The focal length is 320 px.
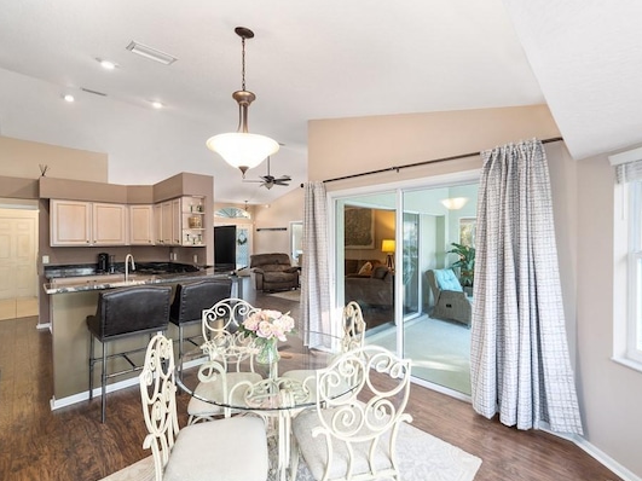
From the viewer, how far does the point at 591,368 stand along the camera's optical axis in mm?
2263

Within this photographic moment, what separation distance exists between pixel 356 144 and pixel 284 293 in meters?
5.70

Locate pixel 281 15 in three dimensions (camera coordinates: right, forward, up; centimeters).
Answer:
(-26, 204, 143)

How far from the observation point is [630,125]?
1.75 meters

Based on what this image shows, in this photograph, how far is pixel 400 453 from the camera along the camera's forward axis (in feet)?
7.04

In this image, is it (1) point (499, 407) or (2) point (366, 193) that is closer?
(1) point (499, 407)

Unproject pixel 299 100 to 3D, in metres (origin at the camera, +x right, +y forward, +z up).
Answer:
(-0.24, 3.44, 1.50)

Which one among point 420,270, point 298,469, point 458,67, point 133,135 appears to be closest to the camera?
point 298,469

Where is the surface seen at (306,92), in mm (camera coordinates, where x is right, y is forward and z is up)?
(-154, 3187, 1467)

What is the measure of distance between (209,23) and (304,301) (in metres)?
3.04

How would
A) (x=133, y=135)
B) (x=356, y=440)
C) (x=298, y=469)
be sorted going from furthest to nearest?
1. (x=133, y=135)
2. (x=298, y=469)
3. (x=356, y=440)

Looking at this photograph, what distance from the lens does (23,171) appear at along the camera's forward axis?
514cm

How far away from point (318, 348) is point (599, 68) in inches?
95.4

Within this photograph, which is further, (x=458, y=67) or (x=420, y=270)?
(x=420, y=270)

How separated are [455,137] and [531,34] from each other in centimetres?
177

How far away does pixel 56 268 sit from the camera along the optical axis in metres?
5.16

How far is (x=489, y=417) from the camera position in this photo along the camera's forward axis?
2.54 metres

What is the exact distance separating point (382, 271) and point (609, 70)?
9.16ft

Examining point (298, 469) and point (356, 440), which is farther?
point (298, 469)

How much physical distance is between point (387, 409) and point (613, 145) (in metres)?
2.41

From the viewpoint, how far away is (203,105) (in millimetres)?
4008

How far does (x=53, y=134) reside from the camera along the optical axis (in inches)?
199

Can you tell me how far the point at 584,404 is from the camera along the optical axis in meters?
2.30
